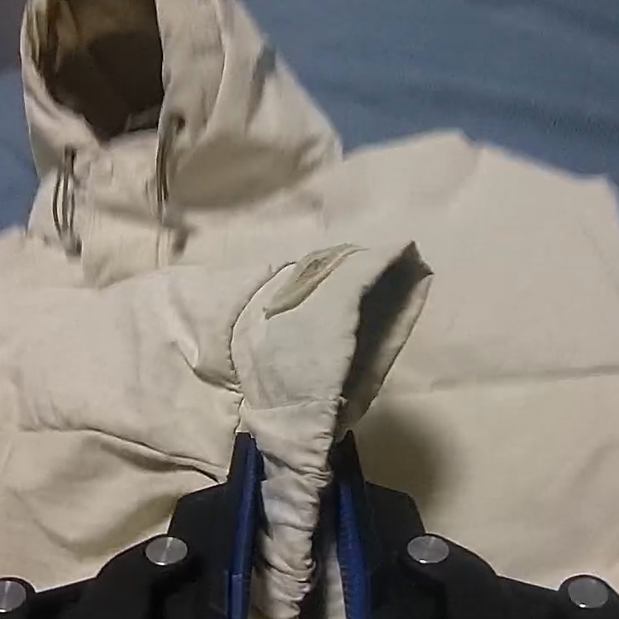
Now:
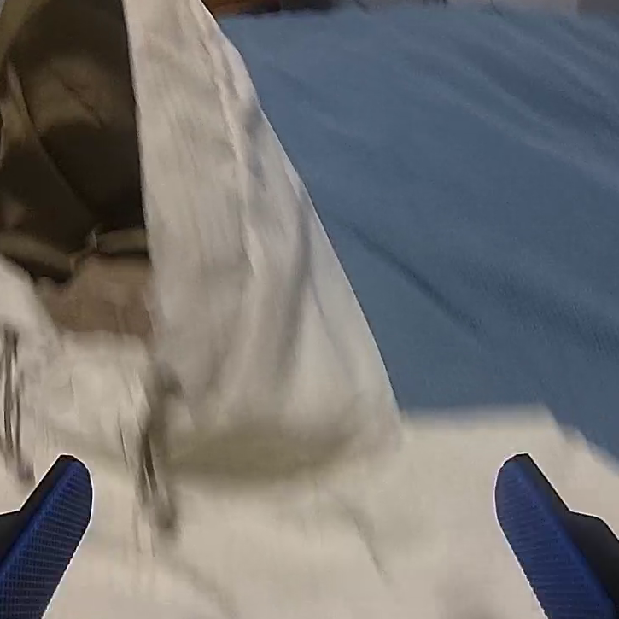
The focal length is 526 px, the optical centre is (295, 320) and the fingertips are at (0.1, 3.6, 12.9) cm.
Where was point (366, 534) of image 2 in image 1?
[319, 211]
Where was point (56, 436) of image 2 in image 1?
[101, 207]
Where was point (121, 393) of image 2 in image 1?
[148, 163]
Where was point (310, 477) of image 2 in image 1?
[280, 191]
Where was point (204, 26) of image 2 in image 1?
out of view
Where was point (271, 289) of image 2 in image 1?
[241, 66]
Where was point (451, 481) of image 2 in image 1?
[380, 174]
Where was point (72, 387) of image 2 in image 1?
[114, 170]
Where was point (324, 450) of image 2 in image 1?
[290, 176]
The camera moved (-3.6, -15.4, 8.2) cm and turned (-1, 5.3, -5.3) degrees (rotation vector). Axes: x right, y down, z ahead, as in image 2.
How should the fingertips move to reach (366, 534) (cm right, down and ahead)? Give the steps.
Match in image 1: (319, 211)
Lens distortion: significant, but it mostly cancels in the depth
With the camera's turn undone = (319, 211) rotated by (1, -5.3, 5.3) degrees = (281, 202)
Shift in y = 202 − 534 = -332 px
Pixels from centre = 202 − 320 = -118 px
Depth = (focal length × move down − pixels from centre × move ahead) ÷ shift = (526 × (-15.4) − (-118) × 8.2) ÷ (-332) = (-8100.4 − (-967.6)) ÷ (-332) = -7132.8 ÷ (-332) = 21.5 cm
Right of the camera ≈ 3.1 cm
Down from the camera ≈ 9.3 cm
Offset = (right, down, depth) − fingertips = (3.1, 9.3, 21.5) − (0.1, 3.6, 12.9) = (3.0, 5.7, 8.6) cm
Would closing now pinch that exact spot? no
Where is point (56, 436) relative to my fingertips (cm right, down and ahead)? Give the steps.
Match in image 1: (101, 207)
Lens distortion: too large to triangulate
Depth ≈ 24.1 cm
Right of the camera ≈ -12.0 cm
Down from the camera ≈ 5.8 cm
Offset = (right, down, depth) − fingertips = (-12.0, 5.8, 24.1) − (0.1, 3.6, 12.9) = (-12.1, 2.2, 11.2) cm
Would closing now pinch that exact spot? no
